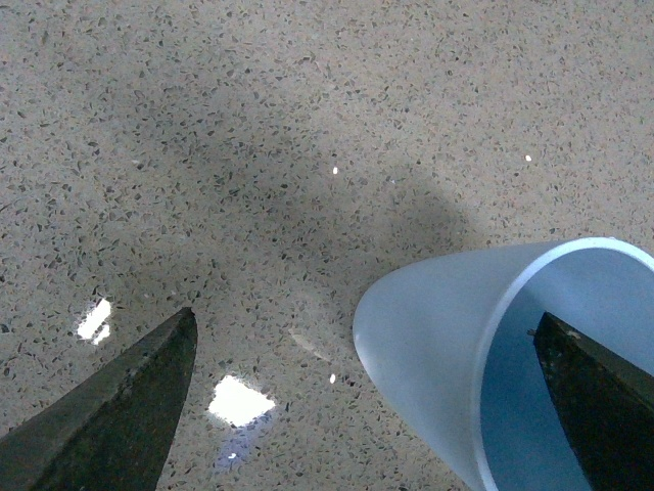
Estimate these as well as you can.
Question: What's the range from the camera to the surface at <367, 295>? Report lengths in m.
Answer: 0.175 m

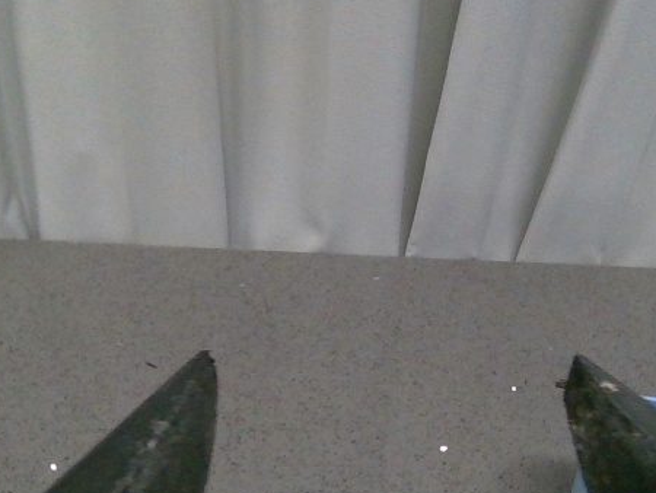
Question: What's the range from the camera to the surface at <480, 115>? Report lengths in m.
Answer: 0.556 m

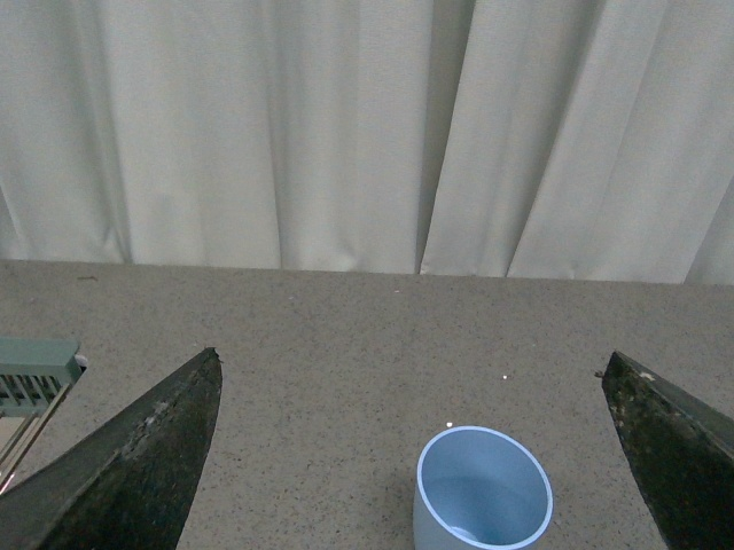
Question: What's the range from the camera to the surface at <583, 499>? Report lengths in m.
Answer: 0.373 m

